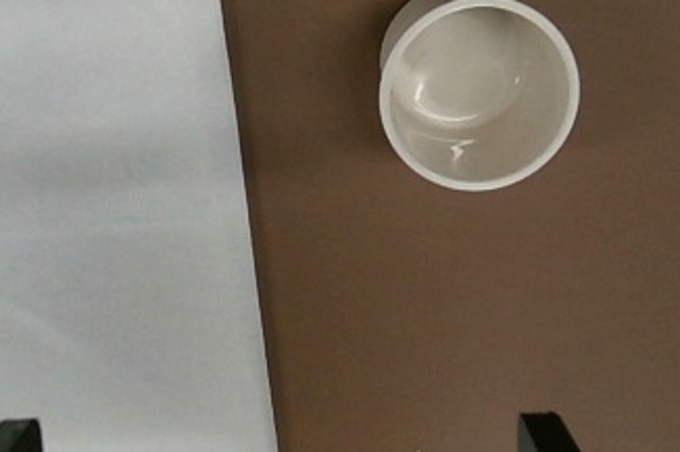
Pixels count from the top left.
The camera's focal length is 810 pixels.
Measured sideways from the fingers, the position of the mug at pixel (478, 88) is 9.5 centimetres right.
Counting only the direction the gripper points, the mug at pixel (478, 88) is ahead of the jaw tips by 30.7 centimetres.
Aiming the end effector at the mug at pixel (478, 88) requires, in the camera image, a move up.
